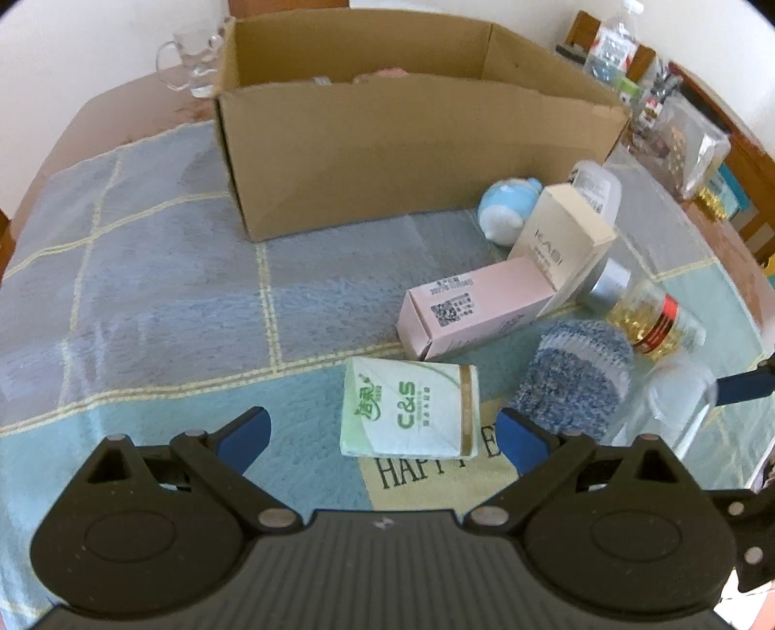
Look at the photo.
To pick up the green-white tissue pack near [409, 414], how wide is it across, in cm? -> 6.1 cm.
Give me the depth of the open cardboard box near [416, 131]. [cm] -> 17.3 cm.
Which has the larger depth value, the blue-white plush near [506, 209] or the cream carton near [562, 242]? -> The blue-white plush.
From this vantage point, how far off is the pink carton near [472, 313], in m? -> 0.162 m.
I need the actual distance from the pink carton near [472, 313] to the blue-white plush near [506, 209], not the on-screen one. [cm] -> 8.7 cm.
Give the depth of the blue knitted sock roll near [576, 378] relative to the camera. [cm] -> 15.2 cm.
